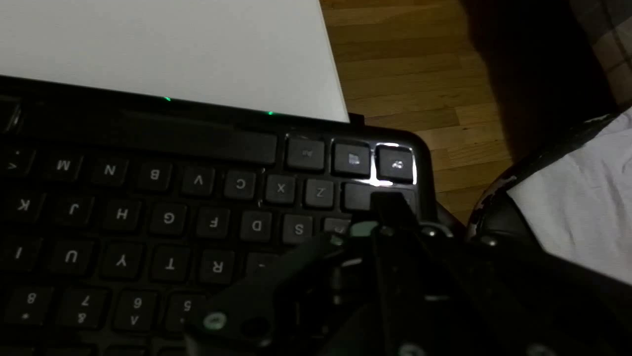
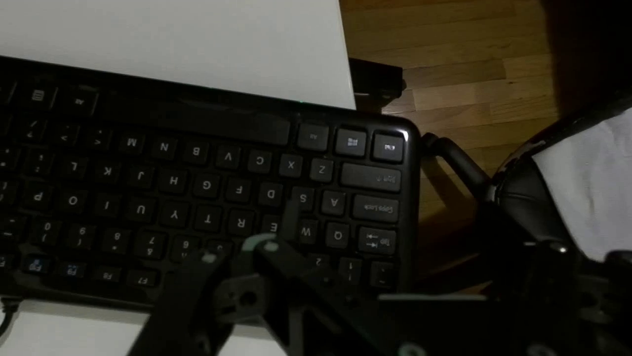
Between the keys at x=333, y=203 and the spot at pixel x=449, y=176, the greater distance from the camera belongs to the spot at pixel x=449, y=176.
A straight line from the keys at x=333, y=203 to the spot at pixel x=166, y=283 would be 10.5 centimetres long.
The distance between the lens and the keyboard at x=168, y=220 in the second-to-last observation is 16.0 centimetres.
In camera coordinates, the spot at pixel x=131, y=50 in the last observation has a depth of 24.3 centimetres.
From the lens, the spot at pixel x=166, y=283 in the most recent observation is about 20.3 centimetres away.
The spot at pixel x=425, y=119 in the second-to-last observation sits 109.5 centimetres from the camera.
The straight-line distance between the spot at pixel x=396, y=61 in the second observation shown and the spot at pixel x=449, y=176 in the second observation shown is 36.1 centimetres.
